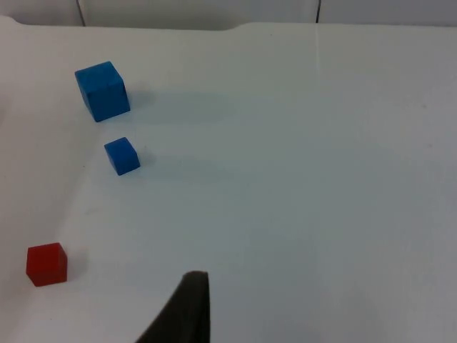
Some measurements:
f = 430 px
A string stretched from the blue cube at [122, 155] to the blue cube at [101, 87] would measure 3.9 inches.
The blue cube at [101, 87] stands 2.2 inches high.
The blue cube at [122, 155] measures 1.2 inches across.
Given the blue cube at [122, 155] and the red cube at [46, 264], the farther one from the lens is the blue cube.
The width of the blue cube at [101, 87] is 2.1 inches.
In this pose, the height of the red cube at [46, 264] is 1.1 inches.
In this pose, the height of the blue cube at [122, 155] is 1.1 inches.
